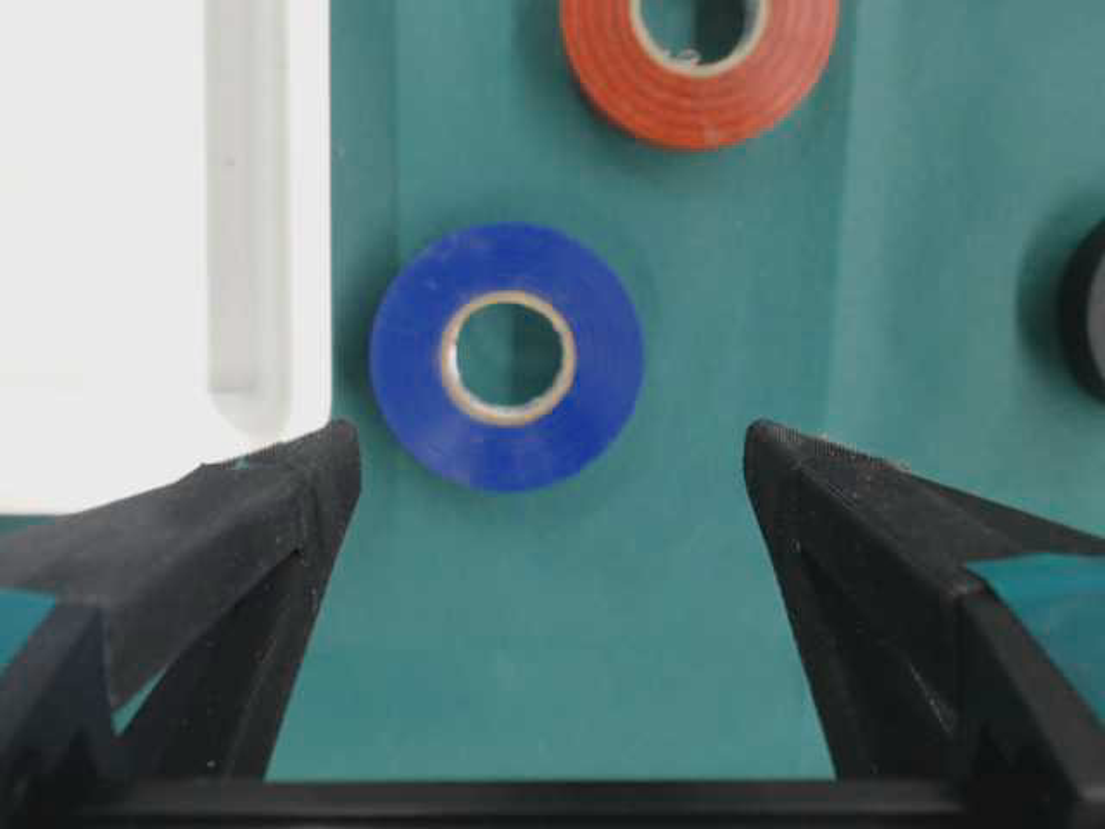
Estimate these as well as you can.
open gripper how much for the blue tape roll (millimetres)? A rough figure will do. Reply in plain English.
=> From the image, the width of the blue tape roll is estimated at 74 mm.
